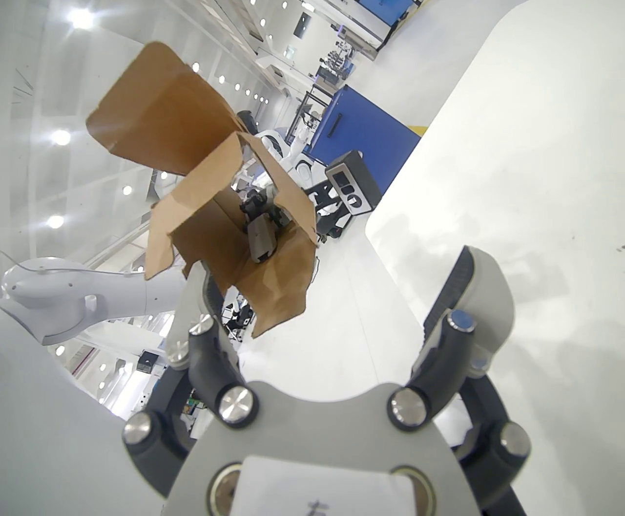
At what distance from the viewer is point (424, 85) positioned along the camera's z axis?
238.9 centimetres

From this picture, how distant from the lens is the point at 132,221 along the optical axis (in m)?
5.52

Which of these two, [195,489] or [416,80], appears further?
[416,80]

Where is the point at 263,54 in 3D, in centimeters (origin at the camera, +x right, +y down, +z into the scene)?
(-146.1, -489.7, 581.2)

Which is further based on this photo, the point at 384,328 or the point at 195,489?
the point at 384,328

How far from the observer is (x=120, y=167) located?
456.5 cm

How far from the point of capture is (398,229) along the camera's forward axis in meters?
0.50

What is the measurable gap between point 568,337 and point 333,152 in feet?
4.31

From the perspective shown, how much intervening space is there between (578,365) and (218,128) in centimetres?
34.4

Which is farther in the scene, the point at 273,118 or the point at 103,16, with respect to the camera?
the point at 273,118

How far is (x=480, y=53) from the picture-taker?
0.51 meters

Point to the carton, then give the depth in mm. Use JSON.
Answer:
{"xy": [215, 215], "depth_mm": 207}

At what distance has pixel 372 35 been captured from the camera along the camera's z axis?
4.49 meters

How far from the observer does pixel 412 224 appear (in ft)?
1.52

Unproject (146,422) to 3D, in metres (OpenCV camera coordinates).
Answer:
(-0.049, 0.049, 0.061)

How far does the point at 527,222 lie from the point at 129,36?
5.78 metres

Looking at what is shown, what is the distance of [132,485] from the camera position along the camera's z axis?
22.8cm

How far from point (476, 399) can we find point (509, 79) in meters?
0.55
